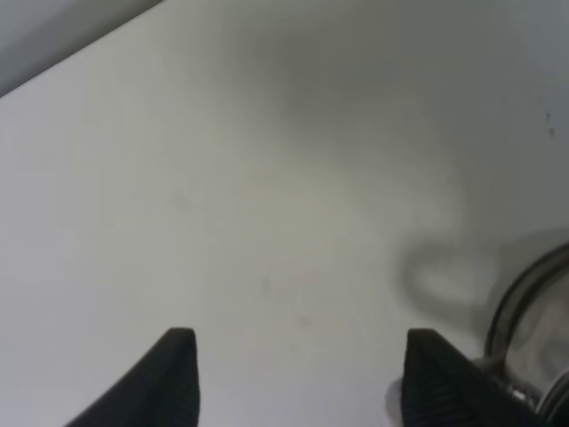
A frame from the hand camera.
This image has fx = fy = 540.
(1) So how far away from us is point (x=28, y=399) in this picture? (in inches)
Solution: 11.9 in
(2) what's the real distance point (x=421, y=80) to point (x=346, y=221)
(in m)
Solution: 0.064 m
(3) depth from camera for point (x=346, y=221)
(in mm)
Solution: 229 mm
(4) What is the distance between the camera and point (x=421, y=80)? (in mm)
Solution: 214 mm
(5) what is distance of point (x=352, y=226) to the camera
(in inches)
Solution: 9.0 in
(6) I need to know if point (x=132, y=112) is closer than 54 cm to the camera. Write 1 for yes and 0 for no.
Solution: 1
